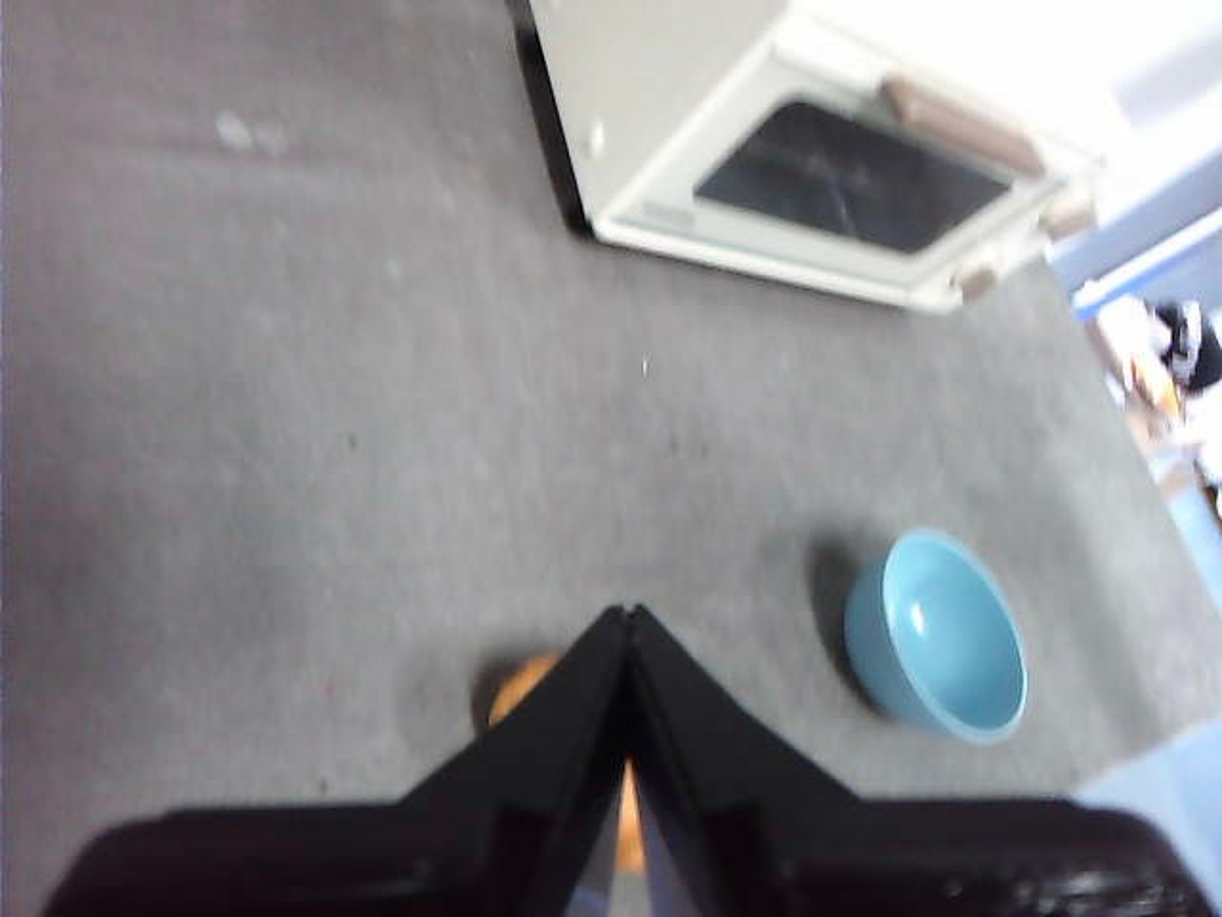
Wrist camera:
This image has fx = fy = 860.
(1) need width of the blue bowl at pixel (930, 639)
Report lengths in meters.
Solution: It's about 0.119 meters across.
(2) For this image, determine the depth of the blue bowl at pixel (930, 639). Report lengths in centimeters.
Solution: The depth is 55.4 centimeters.
